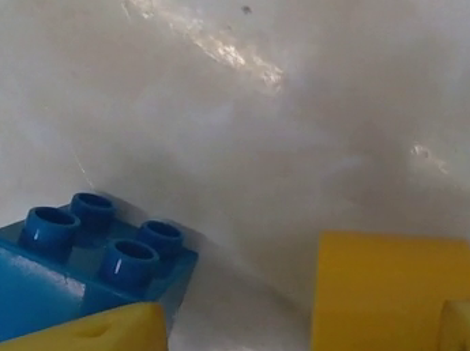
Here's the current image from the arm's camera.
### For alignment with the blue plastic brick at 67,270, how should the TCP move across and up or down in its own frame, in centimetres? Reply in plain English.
4.1 centimeters to the left and 0.8 centimeters up to line up with the blue plastic brick at 67,270.

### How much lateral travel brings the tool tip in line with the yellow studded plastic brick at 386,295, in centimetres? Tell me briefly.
It comes to 1.6 centimeters to the right.

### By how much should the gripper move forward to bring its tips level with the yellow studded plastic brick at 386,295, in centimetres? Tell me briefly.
Approx. 0.8 centimeters.

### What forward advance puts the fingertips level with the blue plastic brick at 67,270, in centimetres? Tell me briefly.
Roughly 0.6 centimeters.

